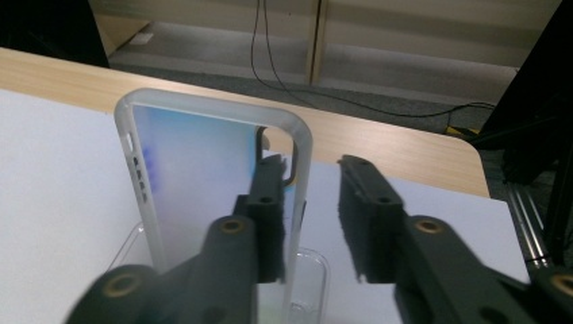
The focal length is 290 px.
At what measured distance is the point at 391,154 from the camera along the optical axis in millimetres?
324

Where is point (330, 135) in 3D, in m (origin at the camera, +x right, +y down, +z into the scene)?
(0.051, -0.030, 0.339)

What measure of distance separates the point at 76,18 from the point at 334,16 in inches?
40.20

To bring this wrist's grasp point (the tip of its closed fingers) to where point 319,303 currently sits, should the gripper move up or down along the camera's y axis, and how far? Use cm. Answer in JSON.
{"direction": "down", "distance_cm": 8.7}

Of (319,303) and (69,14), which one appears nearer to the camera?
(319,303)

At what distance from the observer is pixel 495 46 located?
3.966 ft

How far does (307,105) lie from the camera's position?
148.6 cm

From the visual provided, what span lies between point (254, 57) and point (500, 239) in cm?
149.1

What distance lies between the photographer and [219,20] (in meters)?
1.35

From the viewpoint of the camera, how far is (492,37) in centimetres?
118.3

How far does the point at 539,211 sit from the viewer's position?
112.9 centimetres

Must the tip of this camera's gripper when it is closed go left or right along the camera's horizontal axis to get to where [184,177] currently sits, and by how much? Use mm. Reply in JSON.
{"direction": "left", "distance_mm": 46}

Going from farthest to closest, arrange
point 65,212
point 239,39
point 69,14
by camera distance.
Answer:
1. point 239,39
2. point 69,14
3. point 65,212

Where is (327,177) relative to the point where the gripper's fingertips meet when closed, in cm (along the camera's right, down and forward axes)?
(2.9, 0.8, 15.4)

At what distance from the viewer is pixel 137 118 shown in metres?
0.09

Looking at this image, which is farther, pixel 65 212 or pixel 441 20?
pixel 441 20

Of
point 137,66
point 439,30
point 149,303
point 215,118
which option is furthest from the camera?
point 137,66

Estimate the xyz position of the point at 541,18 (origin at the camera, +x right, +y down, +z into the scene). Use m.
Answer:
(0.962, -0.541, 1.103)

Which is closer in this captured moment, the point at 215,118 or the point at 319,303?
the point at 215,118

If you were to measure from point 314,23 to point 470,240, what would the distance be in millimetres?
1266

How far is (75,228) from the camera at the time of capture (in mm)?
224

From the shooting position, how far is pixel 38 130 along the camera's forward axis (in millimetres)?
293

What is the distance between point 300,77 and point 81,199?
144.1 centimetres

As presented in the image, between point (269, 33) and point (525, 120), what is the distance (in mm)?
1086

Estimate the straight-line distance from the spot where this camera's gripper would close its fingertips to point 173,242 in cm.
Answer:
8.2

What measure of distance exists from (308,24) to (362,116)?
49.8cm

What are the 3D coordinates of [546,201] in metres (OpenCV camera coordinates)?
(1.030, 0.160, 1.152)
